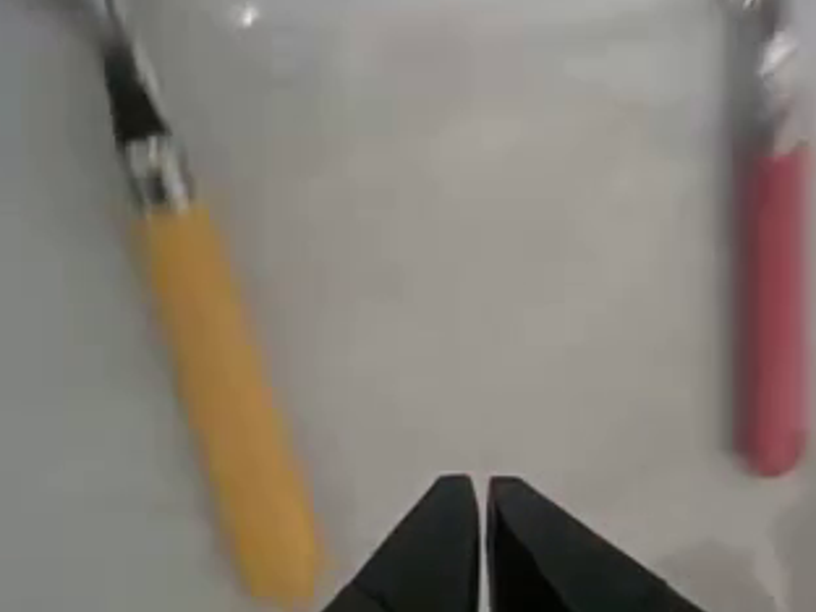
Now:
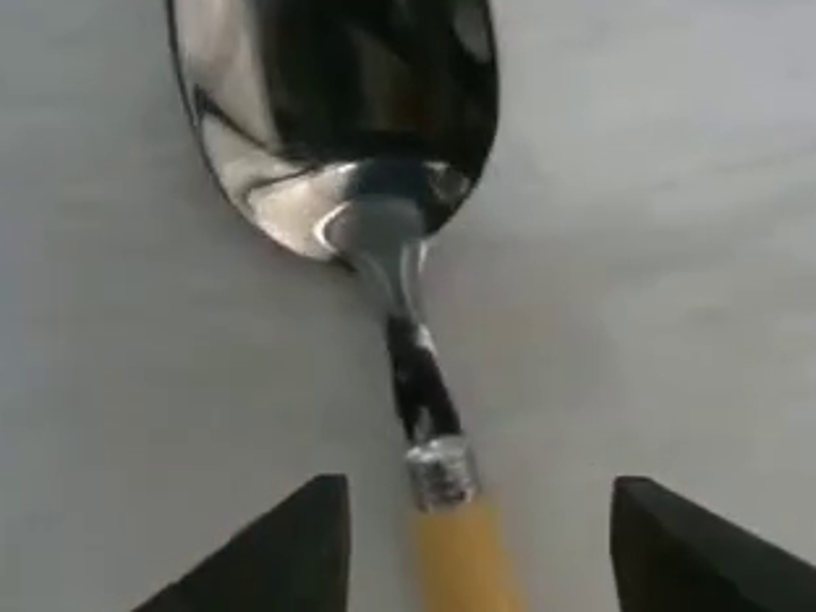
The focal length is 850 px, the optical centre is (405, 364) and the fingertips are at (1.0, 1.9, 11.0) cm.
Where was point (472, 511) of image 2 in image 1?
[188, 215]
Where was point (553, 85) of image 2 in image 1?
out of view
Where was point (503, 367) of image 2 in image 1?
[212, 95]
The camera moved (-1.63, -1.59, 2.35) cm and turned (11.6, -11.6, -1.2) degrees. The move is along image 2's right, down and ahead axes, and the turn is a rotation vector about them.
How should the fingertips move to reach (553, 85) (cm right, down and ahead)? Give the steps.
In image 1: out of view, so can't triangulate
Estimated depth ≈ 11.6 cm
Right of the camera = (x - centre x) · depth / focal length = (553 - 405) · 11.6 / 850 = 2.0 cm
Down from the camera = (y - centre y) · depth / focal length = (85 - 364) · 11.6 / 850 = -3.8 cm
From the fingertips = (right, down, depth) - fingertips = (2.0, -3.8, 11.6) - (1.0, 1.9, 11.0) = (1.0, -5.7, 0.6) cm
Would closing now pinch that exact spot? no
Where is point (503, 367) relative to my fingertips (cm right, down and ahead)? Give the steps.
In image 1: (212, 95)
Lens distortion: small
With the camera's turn undone = (212, 95) rotated by (-11.6, 11.6, 1.2) degrees = (396, 278)
Shift in x = 396 - 503 = -107 px
Pixels from centre = 396 - 405 = -9 px
Depth = (focal length · move right - pixels from centre · move ahead) / shift = (850 · (-1.63) - (-9) · 2.35) / (-107) = (-1385.5 - (-21.15)) / (-107) = -1364.35 / (-107) = 12.8 cm
Right of the camera = (x - centre x) · depth / focal length = (503 - 405) · 12.8 / 850 = 1.5 cm
Down from the camera = (y - centre y) · depth / focal length = (367 - 364) · 12.8 / 850 = 0.0 cm
From the fingertips = (right, down, depth) - fingertips = (1.5, 0.0, 12.8) - (1.0, 1.9, 11.0) = (0.5, -1.9, 1.8) cm
Would closing now pinch that exact spot? no
